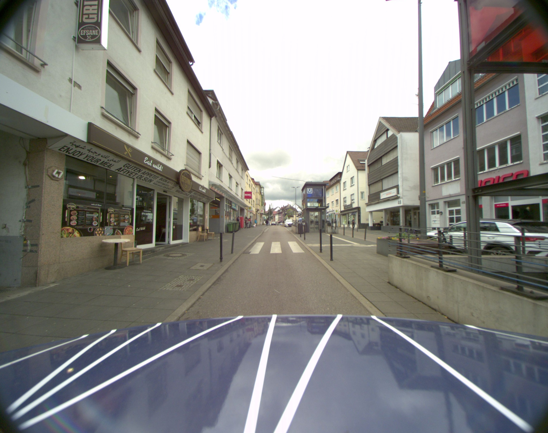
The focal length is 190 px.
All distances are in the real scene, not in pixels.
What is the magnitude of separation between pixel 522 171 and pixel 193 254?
1660 centimetres

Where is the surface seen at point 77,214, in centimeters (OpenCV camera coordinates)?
(-472, -10, 460)

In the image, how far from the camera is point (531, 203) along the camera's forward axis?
10.2ft

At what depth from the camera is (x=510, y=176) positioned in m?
10.2

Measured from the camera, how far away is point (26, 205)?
3.78m

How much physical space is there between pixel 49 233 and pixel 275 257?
20.9 ft

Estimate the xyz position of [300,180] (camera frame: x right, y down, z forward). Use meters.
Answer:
(4.22, -6.39, 31.98)

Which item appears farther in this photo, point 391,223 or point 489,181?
point 391,223

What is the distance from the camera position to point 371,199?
25575mm

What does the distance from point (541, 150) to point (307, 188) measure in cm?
1358

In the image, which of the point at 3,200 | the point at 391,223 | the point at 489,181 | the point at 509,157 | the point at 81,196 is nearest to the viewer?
the point at 3,200

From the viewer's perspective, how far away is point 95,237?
5.03 metres

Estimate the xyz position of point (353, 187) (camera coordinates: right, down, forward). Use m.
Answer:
(12.95, -5.10, 31.76)

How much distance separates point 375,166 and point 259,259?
23787 millimetres

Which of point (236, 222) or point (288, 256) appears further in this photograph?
point (236, 222)

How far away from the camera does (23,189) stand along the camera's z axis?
3.80 metres

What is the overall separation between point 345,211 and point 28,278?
119 feet

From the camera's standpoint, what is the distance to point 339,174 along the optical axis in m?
40.3

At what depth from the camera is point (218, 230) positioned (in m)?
17.6

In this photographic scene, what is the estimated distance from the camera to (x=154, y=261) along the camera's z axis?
6.68m

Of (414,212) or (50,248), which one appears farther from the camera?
(414,212)

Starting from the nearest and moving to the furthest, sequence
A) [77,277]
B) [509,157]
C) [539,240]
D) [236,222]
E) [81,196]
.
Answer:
[77,277]
[539,240]
[81,196]
[509,157]
[236,222]

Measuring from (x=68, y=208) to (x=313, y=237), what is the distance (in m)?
13.6
